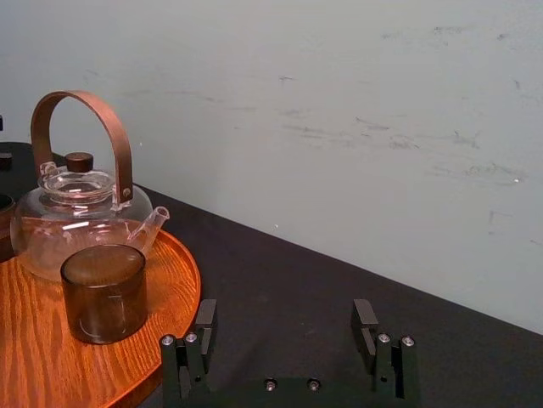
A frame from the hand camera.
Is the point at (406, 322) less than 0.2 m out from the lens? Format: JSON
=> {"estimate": false}
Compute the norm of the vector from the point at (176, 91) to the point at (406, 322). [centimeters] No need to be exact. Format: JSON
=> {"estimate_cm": 46}
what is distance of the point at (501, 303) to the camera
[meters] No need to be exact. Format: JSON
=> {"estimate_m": 0.38}
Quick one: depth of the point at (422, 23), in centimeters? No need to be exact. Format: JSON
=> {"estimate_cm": 35}
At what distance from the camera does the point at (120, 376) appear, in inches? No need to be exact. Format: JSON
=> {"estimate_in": 10}
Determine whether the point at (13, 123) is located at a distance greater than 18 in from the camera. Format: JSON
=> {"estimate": true}
